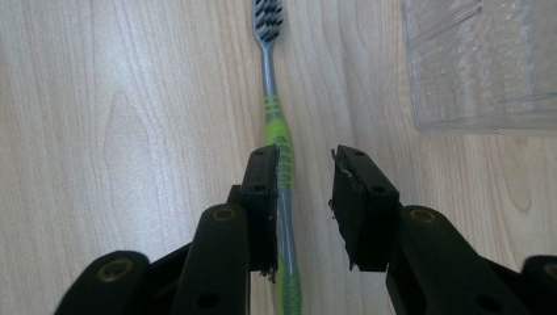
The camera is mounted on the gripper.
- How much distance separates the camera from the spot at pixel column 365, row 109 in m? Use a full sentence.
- Along the camera's viewing axis, the spot at pixel column 365, row 109 is 0.158m out.
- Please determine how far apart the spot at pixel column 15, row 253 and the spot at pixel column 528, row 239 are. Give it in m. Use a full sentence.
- The distance of the spot at pixel column 15, row 253 from the spot at pixel column 528, row 239 is about 0.287m.
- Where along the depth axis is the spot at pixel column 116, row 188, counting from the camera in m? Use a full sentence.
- Looking through the camera, the spot at pixel column 116, row 188 is about 0.143m away.
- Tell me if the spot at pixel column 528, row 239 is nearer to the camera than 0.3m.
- yes
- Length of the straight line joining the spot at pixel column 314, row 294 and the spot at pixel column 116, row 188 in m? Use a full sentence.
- The real-world distance between the spot at pixel column 314, row 294 and the spot at pixel column 116, row 188 is approximately 0.121m.
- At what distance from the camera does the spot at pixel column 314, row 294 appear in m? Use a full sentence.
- From the lens, the spot at pixel column 314, row 294 is about 0.160m away.
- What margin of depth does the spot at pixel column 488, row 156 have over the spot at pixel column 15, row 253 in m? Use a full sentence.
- Measured from the camera, the spot at pixel column 488, row 156 sits behind the spot at pixel column 15, row 253 by 0.031m.
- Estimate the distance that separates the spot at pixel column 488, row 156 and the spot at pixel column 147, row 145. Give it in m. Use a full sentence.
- The direct distance between the spot at pixel column 488, row 156 and the spot at pixel column 147, row 145 works out to 0.193m.
